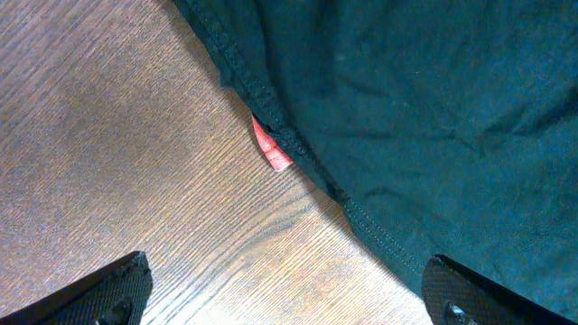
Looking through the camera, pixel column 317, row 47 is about 181 millimetres away.
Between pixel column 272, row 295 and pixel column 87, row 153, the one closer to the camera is pixel column 87, row 153.
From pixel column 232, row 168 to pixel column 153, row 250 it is 82 millimetres.
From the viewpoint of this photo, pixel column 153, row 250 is 205 millimetres away.
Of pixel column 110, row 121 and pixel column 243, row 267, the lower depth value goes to pixel column 110, row 121.
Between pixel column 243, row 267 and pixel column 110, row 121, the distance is 135 millimetres.
